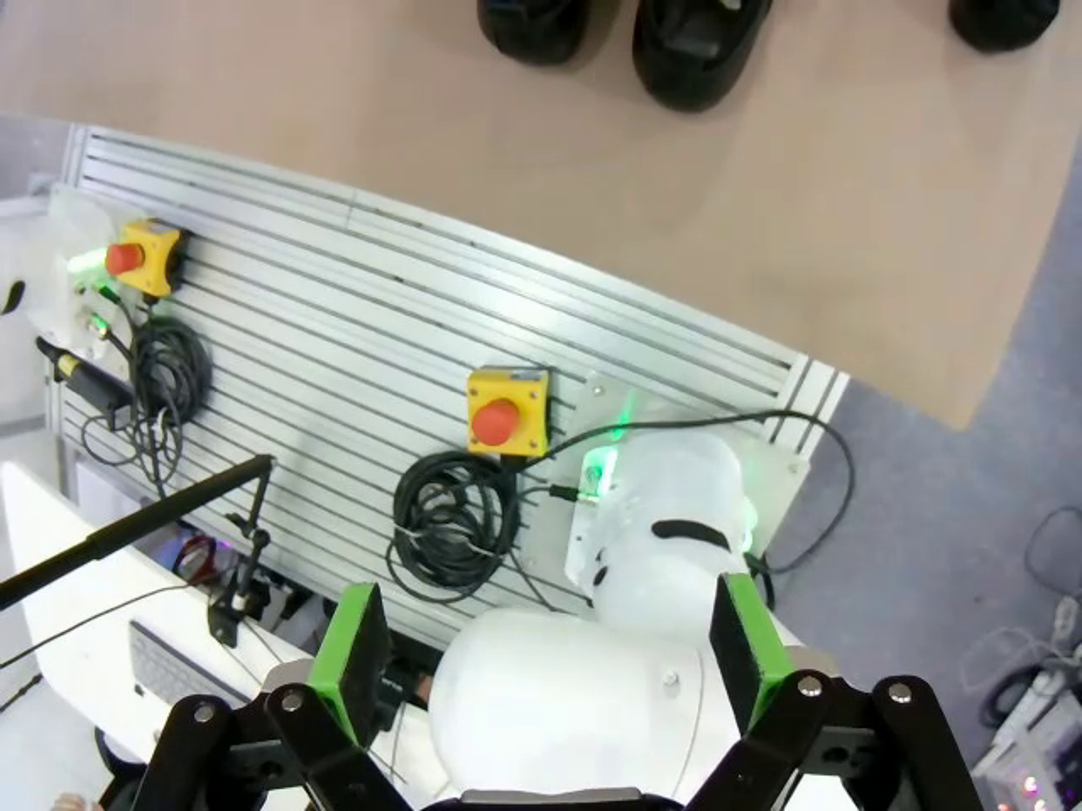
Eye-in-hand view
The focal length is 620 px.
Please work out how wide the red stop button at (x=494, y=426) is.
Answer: 47 millimeters
